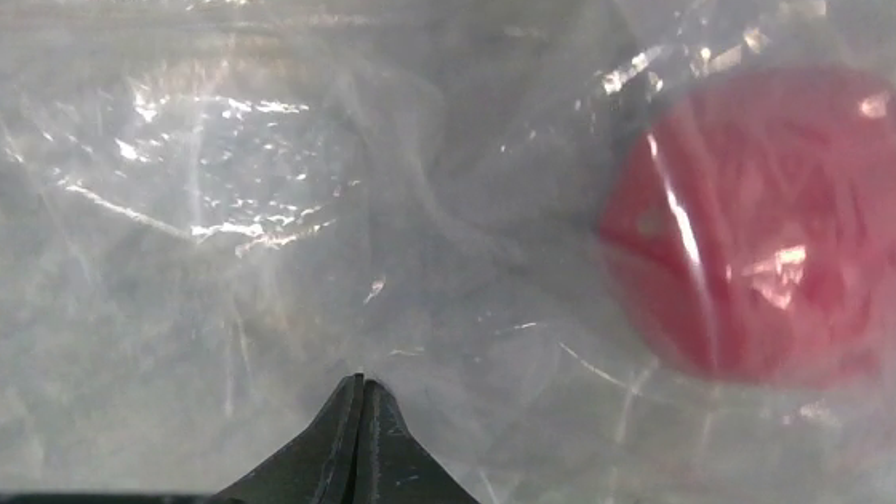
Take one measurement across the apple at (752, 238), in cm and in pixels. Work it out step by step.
Physical size ≈ 8.5 cm
Endpoints: (752, 71), (752, 381)
Size in pixels = 381 − 71 = 310 px
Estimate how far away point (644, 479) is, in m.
0.22
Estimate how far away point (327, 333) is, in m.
0.20
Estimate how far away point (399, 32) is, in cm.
16.5
